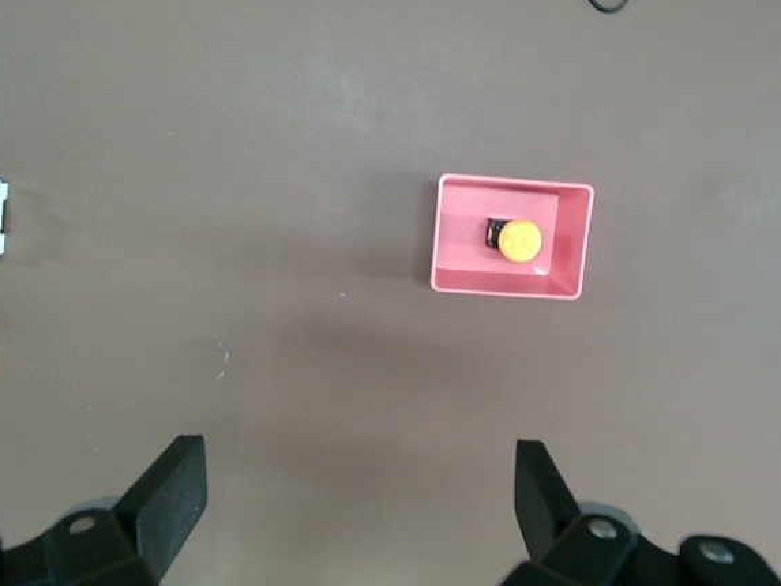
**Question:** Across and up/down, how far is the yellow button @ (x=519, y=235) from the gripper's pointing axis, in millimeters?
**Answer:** Move 119 mm right and 47 mm up.

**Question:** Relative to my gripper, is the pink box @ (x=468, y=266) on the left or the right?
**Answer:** Going by the photo, right.

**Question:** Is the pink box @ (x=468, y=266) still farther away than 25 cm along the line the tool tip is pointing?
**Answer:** yes

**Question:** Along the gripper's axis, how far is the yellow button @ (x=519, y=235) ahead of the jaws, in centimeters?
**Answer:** 30.6 cm more.

